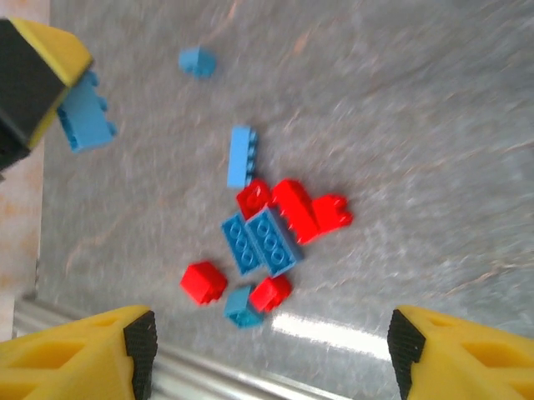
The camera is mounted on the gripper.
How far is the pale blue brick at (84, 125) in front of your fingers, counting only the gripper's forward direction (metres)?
0.123 metres forward.
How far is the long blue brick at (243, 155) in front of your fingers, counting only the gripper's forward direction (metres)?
0.260 metres forward.
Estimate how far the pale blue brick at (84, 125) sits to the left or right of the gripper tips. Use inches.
About 4.4 inches left.
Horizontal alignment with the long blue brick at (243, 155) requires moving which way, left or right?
Left, judging by the image.
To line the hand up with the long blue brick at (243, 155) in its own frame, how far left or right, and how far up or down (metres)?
Move 0.029 metres left and 0.038 metres down.
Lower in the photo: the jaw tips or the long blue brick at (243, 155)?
In the photo, the jaw tips appear lower than the long blue brick at (243, 155).
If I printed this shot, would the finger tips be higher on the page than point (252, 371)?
Yes.
